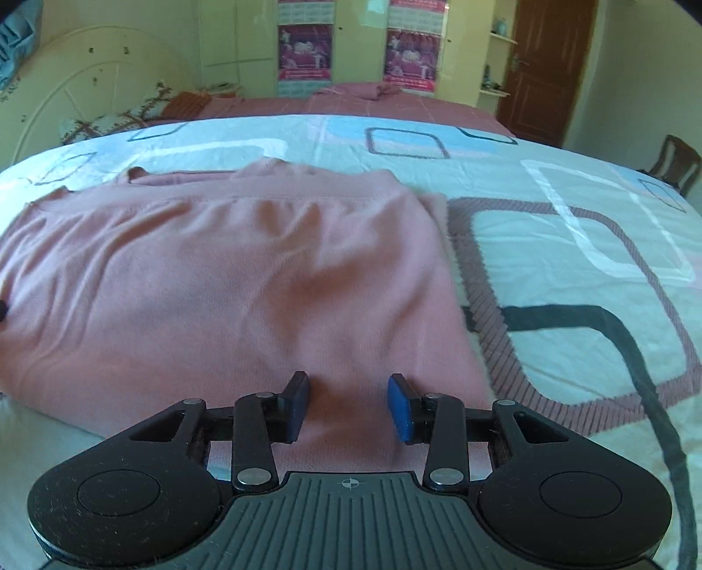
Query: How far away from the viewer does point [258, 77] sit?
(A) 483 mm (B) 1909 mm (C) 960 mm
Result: B
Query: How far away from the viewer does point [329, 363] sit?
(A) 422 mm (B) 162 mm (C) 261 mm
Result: B
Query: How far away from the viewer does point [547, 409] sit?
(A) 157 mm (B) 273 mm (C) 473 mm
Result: A
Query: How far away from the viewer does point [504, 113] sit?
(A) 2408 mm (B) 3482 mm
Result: A
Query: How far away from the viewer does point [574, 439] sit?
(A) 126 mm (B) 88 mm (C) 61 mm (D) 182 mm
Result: C
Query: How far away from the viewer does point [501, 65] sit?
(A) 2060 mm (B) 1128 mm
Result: A
